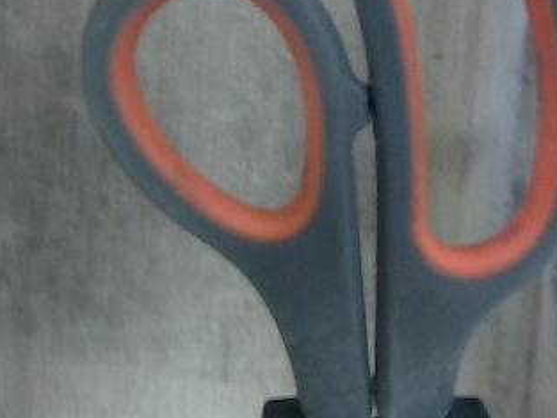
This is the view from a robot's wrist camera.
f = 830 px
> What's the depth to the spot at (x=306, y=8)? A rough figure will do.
about 14 cm
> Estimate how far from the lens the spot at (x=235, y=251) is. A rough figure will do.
about 15 cm
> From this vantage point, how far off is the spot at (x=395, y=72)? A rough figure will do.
about 14 cm
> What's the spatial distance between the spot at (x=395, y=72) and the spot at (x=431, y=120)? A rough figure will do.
about 9 cm
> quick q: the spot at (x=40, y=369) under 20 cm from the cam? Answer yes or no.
no
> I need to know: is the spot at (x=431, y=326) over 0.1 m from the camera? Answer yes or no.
yes
